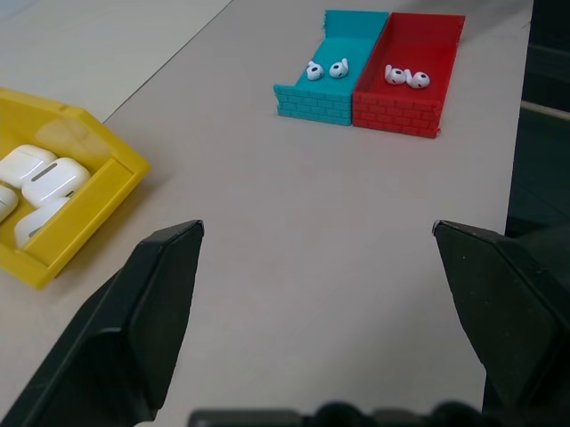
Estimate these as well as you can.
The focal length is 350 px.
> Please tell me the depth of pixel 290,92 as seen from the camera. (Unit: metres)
0.304
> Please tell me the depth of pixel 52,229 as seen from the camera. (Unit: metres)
0.233
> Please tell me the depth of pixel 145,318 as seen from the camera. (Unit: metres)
0.064
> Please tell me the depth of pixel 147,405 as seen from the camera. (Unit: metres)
0.068
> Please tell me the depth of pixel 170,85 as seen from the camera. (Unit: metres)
0.390
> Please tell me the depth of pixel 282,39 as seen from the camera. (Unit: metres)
0.411
